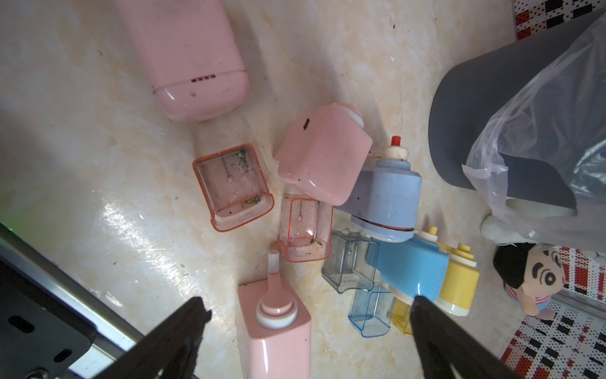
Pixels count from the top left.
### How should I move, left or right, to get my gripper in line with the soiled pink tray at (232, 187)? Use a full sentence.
The soiled pink tray at (232, 187) is positioned to the gripper's left.

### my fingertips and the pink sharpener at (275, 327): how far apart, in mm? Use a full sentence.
Measured from the fingertips, the pink sharpener at (275, 327) is 96mm away.

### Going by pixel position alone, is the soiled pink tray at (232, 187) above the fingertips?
Yes.

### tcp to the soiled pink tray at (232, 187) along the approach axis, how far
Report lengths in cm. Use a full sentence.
For the fingertips to be even with the soiled pink tray at (232, 187), the arm must advance 12.6cm.

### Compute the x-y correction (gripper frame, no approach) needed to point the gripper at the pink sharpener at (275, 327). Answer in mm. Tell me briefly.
Move the gripper 25mm left and 82mm down.

